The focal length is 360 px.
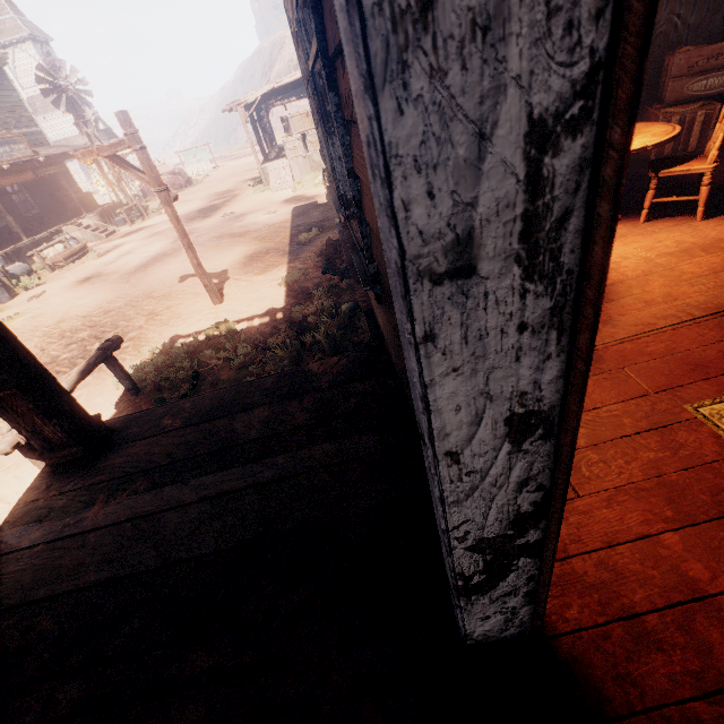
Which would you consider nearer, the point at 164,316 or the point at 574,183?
the point at 574,183

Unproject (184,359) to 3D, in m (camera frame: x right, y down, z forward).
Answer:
(-2.87, -0.05, 5.86)

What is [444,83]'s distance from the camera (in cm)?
38

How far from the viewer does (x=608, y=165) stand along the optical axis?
0.43m

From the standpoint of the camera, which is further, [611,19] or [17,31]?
[17,31]

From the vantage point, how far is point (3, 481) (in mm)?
4508

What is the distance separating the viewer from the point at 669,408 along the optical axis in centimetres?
206

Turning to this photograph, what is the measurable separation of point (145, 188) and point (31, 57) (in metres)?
20.6

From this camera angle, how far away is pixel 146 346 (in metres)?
6.66

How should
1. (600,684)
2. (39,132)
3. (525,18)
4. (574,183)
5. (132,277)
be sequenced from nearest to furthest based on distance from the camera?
(525,18), (574,183), (600,684), (132,277), (39,132)

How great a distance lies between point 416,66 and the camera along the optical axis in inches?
14.5

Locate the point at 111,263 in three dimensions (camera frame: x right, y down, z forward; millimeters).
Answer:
(-9020, -3563, 13031)

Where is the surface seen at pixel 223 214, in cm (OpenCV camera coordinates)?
(-590, -629, 1542)

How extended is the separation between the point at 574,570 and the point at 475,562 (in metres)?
0.86

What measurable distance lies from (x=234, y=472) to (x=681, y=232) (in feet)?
15.3

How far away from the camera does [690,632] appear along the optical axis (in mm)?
1312

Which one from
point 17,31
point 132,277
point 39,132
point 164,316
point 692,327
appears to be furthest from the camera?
point 17,31

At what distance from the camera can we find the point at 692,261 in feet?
10.3

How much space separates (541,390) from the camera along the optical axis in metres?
0.66

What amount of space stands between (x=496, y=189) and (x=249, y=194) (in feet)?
68.1

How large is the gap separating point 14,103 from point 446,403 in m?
27.6

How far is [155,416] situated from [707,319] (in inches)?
171

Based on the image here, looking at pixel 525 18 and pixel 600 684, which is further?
pixel 600 684
